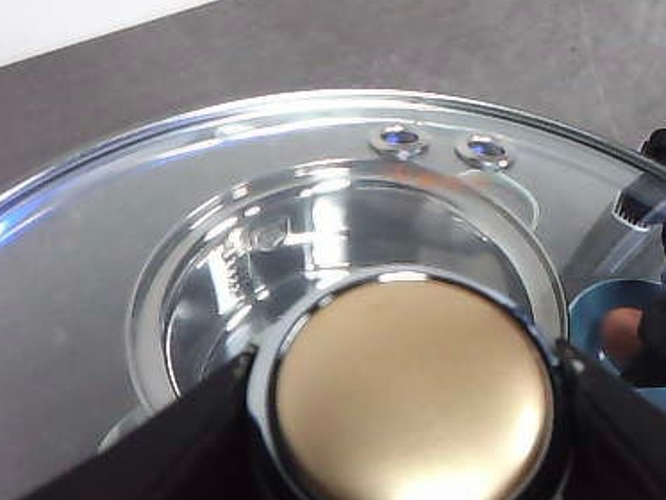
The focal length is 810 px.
> Say the depth of the point at (x=557, y=202). In cm, please. Leave out the unit.
20.4
> please estimate depth for the lid @ (x=74, y=293)
In cm, please. Leave out the unit.
19.1
> Could you estimate how far the point at (x=600, y=359) is from the camera? In cm, please. Leave out the unit.
19.6
> In this picture, how far from the camera is the point at (x=557, y=215)? In cm, please. Leave out the unit.
20.3
> Can you tell if the point at (x=299, y=43) is more than 110 centimetres away from the camera?
no
> Report the depth value at the point at (x=459, y=183). In cm, please. Leave out the unit.
20.3
> So how far away from us is the point at (x=356, y=199) in this picture? In cm, please. Leave out the unit.
19.9
